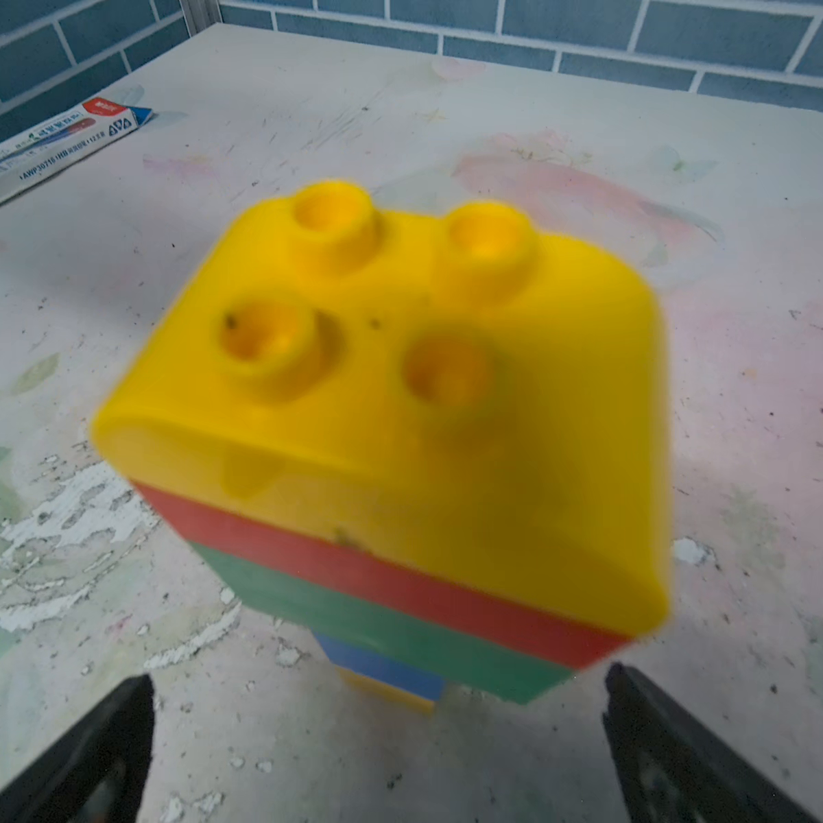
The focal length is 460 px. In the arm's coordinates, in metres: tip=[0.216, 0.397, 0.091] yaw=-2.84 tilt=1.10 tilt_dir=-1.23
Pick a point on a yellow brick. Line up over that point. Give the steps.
Yellow brick: at (304, 398)
Going straight down, the gripper lands at: (386, 732)
Gap right in the image ≈ -0.001 m
Gap up in the image ≈ 0.013 m
Image right, in the arm's axes = (cos(yaw), sin(yaw)) = (cos(-2.84), sin(-2.84)) = (-0.955, -0.297)
Image up, in the arm's axes = (-sin(yaw), cos(yaw)) = (0.297, -0.955)
Move = gap right × image right + gap up × image up = -0.001 × (-0.955, -0.297) + 0.013 × (0.297, -0.955) = (0.005, -0.012) m
Goal = tip + move = (0.216, 0.397) + (0.005, -0.012) = (0.221, 0.385) m
Distance to move = √(0.005² + (-0.012)²) = 0.013 m
Lined up to begin with (within 0.02 m)? 0.013 < 0.02, so yes
